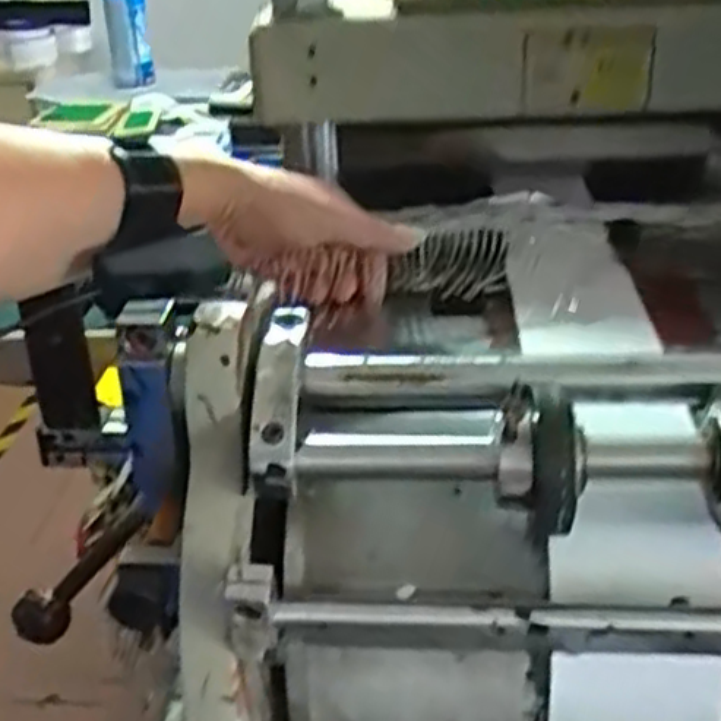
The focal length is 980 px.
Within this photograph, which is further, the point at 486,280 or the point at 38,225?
the point at 486,280

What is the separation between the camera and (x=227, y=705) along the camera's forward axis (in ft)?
1.402

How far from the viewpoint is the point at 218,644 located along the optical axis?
16.57 inches

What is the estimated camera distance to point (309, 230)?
57.0 centimetres

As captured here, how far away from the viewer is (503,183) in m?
0.842

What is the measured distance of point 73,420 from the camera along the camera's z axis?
65.3 centimetres

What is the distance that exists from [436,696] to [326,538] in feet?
0.294

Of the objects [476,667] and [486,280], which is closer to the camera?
[476,667]

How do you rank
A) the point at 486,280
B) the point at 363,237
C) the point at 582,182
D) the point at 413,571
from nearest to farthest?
the point at 413,571, the point at 363,237, the point at 486,280, the point at 582,182

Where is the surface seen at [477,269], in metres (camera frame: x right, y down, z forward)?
(0.077, -0.060, 0.653)

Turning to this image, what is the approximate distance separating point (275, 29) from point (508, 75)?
16.7cm

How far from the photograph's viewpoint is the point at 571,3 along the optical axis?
2.233 feet

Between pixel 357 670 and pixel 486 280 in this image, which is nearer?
pixel 357 670

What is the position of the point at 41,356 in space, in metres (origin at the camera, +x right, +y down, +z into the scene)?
(-0.206, -0.003, 0.631)

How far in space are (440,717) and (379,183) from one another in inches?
21.29

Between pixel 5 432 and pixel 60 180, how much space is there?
7.625ft

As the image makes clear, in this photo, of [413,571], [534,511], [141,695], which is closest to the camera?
[534,511]

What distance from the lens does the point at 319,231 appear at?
571 mm

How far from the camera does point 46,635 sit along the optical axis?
1.919ft

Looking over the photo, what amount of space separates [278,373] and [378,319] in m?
0.176

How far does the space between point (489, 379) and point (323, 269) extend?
0.664 feet

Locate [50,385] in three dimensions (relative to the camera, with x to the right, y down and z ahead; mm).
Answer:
(-206, 16, 647)

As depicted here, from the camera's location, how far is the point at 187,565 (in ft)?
1.414
